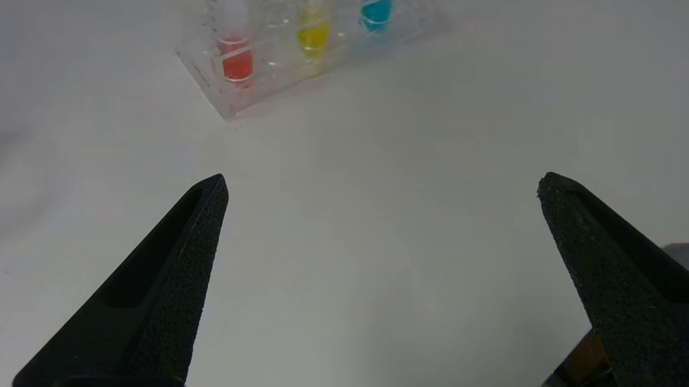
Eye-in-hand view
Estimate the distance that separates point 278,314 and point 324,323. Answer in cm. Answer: 3
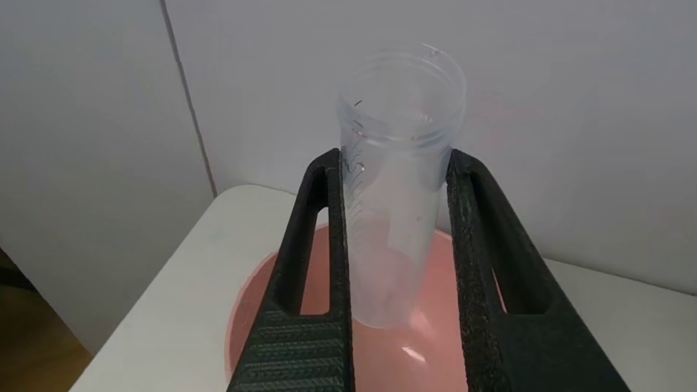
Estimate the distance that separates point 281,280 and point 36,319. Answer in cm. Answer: 139
